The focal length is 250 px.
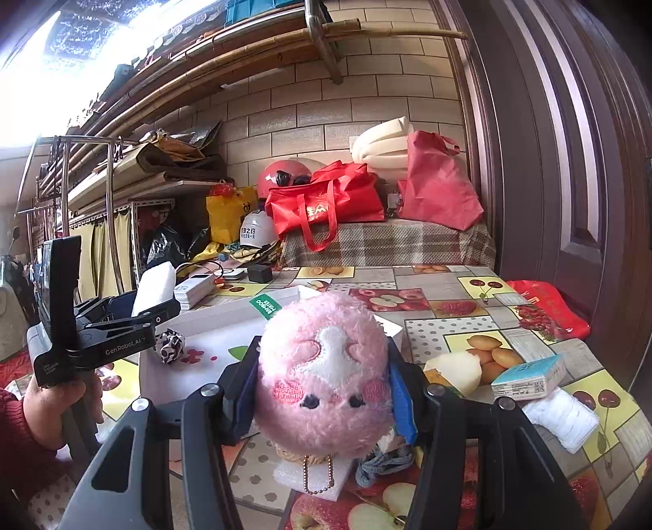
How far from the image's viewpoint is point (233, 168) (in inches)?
47.66

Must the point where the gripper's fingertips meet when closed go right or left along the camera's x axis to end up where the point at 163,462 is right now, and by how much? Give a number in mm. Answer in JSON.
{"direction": "left", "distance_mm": 52}

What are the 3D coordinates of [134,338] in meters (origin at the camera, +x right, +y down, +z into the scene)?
(-0.151, 0.050, 0.155)

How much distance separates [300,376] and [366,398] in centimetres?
2.6

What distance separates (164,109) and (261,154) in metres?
0.801

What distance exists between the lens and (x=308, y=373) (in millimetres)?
84

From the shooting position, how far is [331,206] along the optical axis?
0.775 metres

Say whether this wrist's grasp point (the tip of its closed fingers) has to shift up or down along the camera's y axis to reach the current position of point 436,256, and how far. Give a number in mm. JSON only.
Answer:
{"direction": "up", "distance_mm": 100}

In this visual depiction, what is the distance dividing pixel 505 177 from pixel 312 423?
878 millimetres

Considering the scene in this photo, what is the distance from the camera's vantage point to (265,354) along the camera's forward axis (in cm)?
9.4

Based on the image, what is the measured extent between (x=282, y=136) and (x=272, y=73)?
415 mm

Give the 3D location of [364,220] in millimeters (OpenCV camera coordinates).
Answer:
(141, -189, 831)

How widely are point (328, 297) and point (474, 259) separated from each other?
75.5 centimetres

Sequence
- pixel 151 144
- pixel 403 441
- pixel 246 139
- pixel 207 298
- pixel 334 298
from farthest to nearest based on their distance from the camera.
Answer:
1. pixel 246 139
2. pixel 151 144
3. pixel 207 298
4. pixel 403 441
5. pixel 334 298

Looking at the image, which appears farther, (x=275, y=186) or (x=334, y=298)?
(x=275, y=186)

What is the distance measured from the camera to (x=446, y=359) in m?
0.250

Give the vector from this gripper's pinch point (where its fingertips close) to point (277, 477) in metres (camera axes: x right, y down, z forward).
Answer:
(-0.035, 0.111, 0.010)

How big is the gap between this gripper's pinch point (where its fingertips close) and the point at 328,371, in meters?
0.045

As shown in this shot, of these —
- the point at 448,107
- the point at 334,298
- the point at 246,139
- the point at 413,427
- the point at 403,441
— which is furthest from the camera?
the point at 246,139

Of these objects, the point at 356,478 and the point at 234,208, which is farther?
the point at 234,208

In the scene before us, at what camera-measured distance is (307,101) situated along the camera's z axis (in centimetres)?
103.1

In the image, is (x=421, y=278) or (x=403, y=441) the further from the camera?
(x=421, y=278)

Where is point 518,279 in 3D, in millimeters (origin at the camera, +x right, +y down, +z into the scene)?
(675, 8, 674)

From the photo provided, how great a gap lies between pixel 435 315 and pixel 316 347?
1.223ft

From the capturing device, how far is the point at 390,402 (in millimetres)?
88

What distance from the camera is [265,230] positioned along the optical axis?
3.280 feet

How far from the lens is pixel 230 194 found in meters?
1.000
